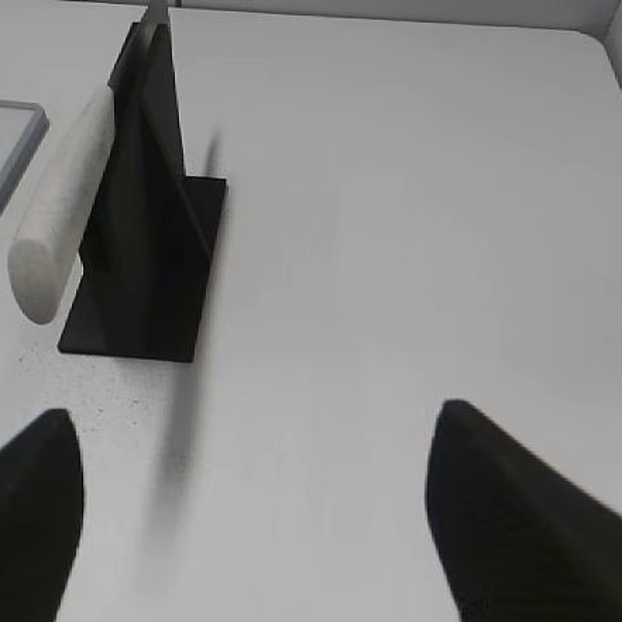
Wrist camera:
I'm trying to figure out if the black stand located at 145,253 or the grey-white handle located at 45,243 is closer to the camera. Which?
The grey-white handle

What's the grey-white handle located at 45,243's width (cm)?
Roughly 2.3 cm

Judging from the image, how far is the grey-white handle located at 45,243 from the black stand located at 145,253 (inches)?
Roughly 5.4 in

